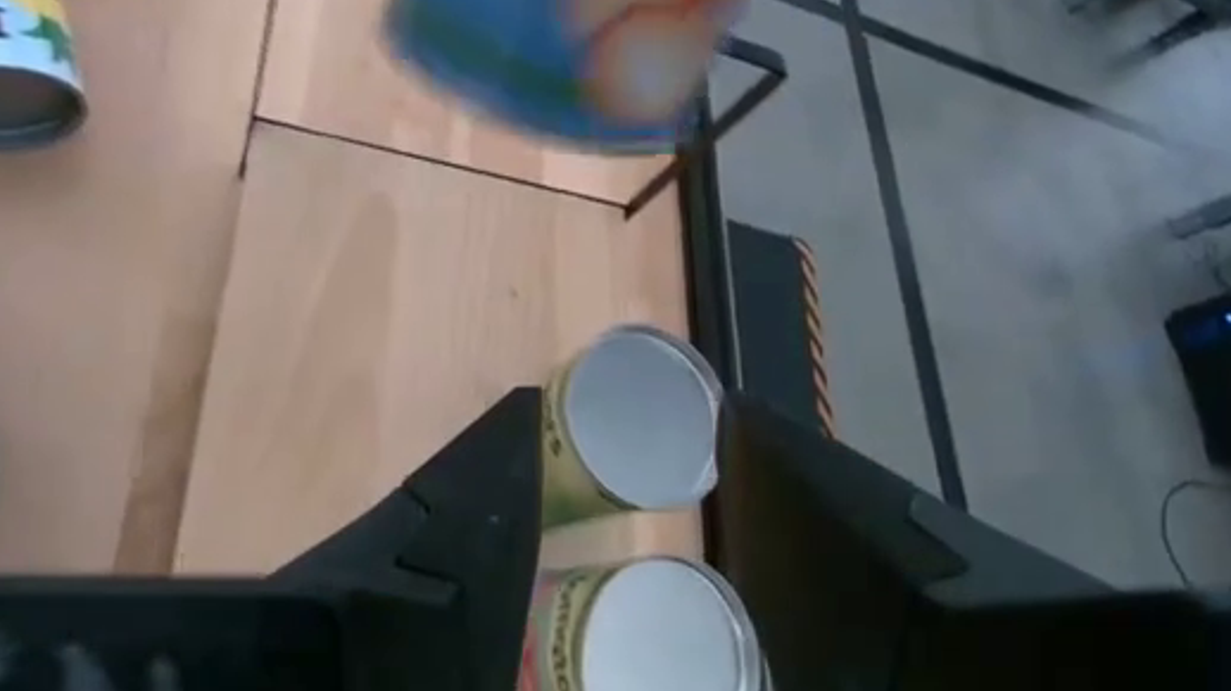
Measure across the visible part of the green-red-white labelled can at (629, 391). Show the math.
Real span ≈ 6.7 cm
Edge pixels: (628, 326), (633, 509)
Apparent span = √((633 − 628)² + (509 − 326)²) = 183 px
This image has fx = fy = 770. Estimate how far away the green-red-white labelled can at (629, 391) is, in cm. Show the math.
Distance = focal length × real span / apparent span = 770 × 6.7 / 183 = 28.2 cm
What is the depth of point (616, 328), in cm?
29.2
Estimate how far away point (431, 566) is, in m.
0.058
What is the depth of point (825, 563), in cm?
7.1
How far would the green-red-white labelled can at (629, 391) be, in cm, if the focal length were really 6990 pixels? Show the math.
Distance = focal length × real span / apparent span = 6990 × 6.7 / 183 = 255.9 cm
